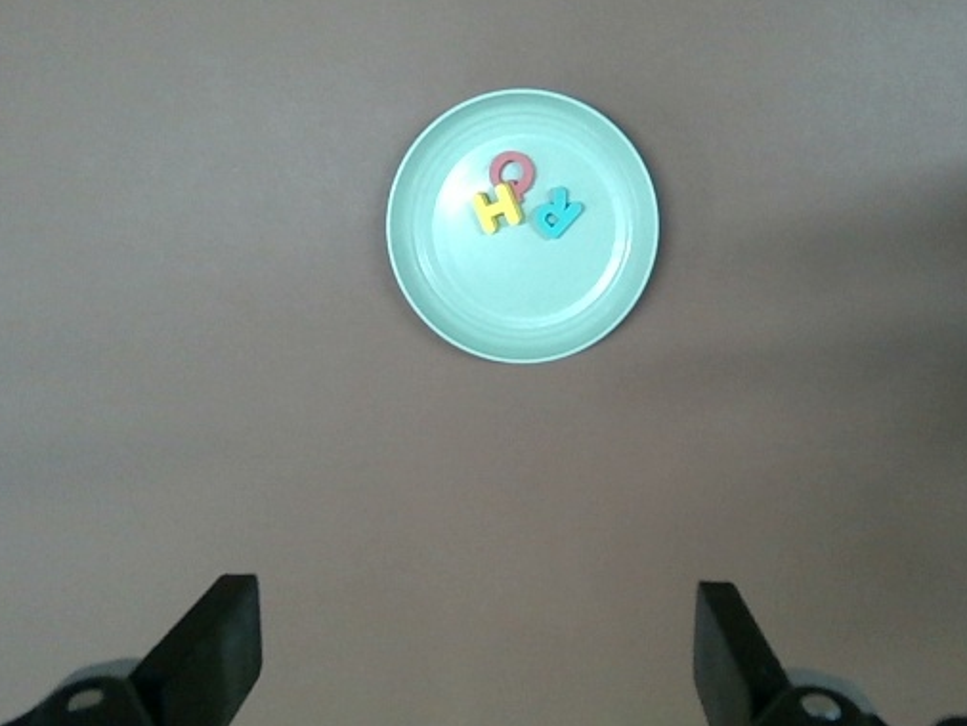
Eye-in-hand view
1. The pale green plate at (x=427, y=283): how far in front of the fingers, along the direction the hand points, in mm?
Roughly 409 millimeters
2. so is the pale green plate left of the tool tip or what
Yes
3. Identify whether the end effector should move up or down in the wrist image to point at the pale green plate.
Up
